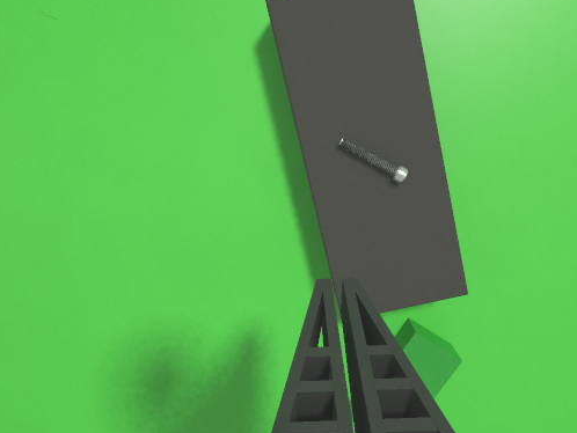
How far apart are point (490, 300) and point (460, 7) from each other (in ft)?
0.440

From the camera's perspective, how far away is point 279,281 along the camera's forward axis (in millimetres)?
221

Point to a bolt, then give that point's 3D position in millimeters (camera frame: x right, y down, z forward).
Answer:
[375, 161], at (34, -21, 177)

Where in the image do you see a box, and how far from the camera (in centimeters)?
(382, 112), 17.8 centimeters

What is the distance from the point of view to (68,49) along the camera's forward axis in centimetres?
21.1

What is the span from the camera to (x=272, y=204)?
215 millimetres

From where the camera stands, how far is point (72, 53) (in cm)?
21.1

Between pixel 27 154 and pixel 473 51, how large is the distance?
8.21 inches

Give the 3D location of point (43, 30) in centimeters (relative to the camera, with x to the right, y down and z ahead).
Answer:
(-10.9, -8.3, 21.0)

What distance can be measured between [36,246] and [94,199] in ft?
0.124

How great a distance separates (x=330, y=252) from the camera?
0.620 ft

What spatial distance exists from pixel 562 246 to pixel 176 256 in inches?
7.20

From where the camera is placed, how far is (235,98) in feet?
0.685

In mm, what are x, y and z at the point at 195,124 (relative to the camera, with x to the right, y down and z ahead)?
(-42, -42, 212)

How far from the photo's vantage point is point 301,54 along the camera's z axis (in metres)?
0.177

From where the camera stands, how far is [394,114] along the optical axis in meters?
0.178
